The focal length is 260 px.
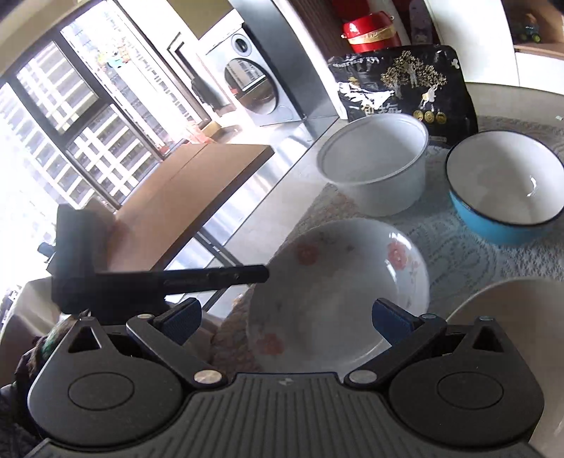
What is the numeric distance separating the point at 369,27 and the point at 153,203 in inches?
47.08

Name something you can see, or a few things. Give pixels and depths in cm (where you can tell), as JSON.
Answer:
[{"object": "blue bowl", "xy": [504, 187], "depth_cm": 22.1}, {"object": "plain white bowl", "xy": [511, 317]}, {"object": "white paper bowl", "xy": [377, 166], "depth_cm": 35.2}, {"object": "black snack bag", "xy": [405, 88], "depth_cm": 30.5}]

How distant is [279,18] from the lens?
3.412 feet

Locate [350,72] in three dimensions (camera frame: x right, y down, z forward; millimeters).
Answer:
(104, -265, 353)

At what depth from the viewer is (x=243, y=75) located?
165.9cm

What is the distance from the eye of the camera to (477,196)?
0.764 ft

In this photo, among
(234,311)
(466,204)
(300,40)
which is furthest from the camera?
(300,40)

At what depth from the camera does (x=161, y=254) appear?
0.325m

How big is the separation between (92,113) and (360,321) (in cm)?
281.8

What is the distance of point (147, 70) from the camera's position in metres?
2.033

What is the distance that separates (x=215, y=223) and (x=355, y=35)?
1244 mm

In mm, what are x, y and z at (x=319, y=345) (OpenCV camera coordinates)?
(34, 110, 250)

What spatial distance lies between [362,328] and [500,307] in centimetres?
13.3

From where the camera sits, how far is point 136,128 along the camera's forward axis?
217.1 cm

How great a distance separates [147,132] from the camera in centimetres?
229.8

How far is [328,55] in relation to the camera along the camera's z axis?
44.06 inches

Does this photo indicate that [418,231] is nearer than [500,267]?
No

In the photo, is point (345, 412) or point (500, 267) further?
point (500, 267)
